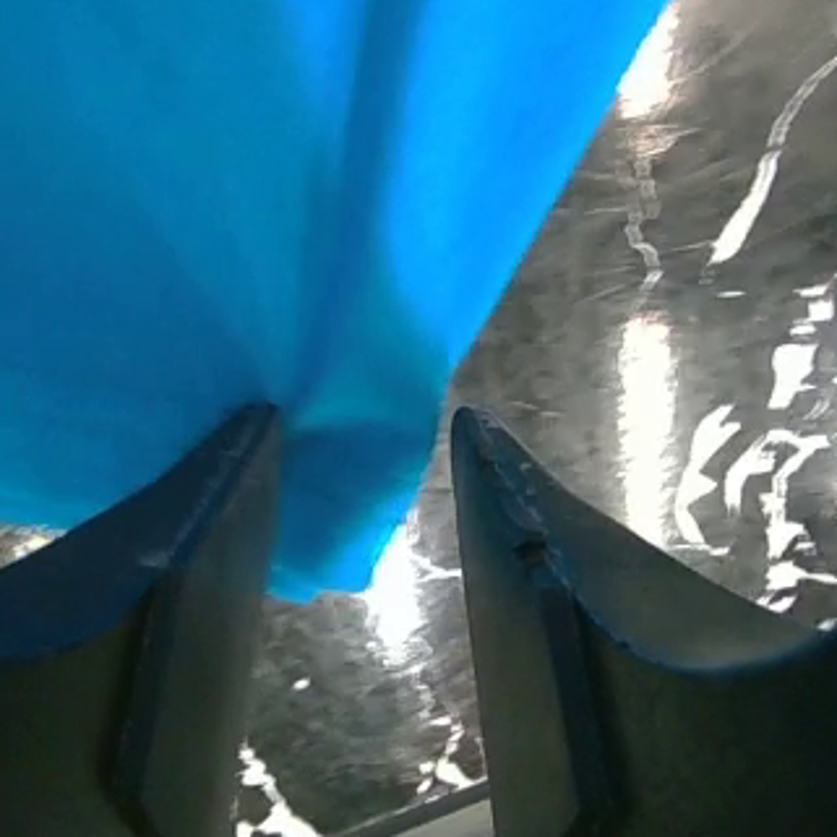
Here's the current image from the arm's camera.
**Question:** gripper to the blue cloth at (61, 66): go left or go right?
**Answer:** Easy: left.

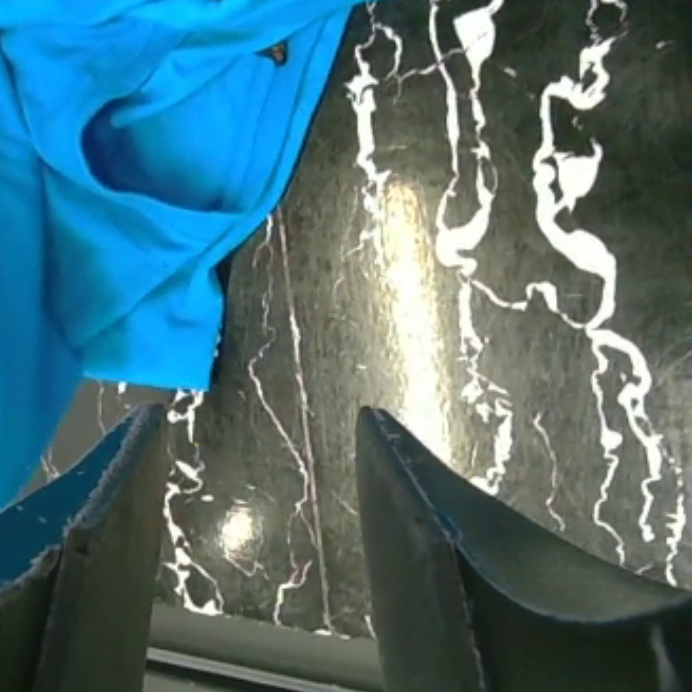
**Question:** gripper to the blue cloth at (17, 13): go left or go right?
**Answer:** Easy: left.

